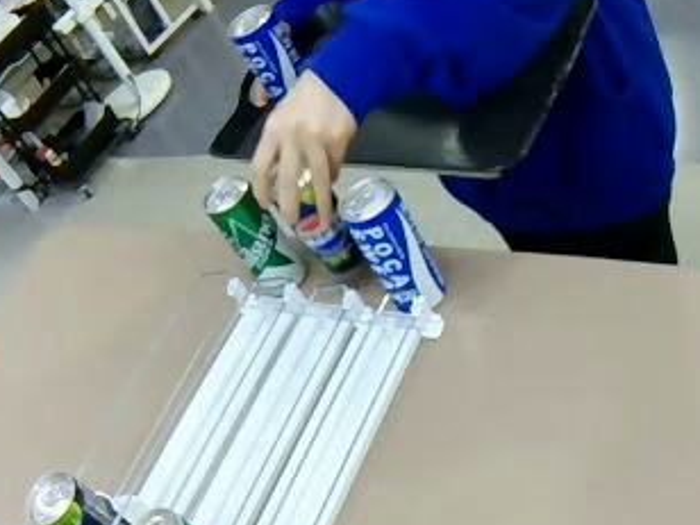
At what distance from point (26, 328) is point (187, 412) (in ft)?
1.259

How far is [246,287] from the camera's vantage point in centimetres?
86.0

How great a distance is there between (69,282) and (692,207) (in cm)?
144.0

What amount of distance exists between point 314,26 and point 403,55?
0.308 meters

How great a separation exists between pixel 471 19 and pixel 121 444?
535 millimetres

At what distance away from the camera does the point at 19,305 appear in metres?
1.101

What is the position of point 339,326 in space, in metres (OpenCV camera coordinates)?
(-0.010, 0.060, 0.785)

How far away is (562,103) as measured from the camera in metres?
0.814

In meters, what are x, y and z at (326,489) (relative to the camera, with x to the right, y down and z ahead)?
(-0.022, 0.188, 0.665)

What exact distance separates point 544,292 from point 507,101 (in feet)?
0.575

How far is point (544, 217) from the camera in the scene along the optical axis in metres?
0.954

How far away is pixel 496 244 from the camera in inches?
79.53

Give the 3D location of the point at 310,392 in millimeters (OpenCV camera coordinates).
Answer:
(-37, 118, 746)

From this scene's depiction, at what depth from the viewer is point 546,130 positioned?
2.766ft

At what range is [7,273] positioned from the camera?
286.5 cm

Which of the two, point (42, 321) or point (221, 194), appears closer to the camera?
point (221, 194)

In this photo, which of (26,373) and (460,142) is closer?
(460,142)

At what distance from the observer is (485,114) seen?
2.382 feet

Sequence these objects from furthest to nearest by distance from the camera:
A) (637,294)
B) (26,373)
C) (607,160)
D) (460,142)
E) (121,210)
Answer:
(121,210), (26,373), (607,160), (460,142), (637,294)

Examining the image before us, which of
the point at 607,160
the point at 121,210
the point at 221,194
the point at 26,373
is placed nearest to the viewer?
the point at 221,194

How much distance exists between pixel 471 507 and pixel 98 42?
289.3 cm

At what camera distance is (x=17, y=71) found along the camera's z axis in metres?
3.151

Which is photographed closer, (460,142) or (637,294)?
(637,294)
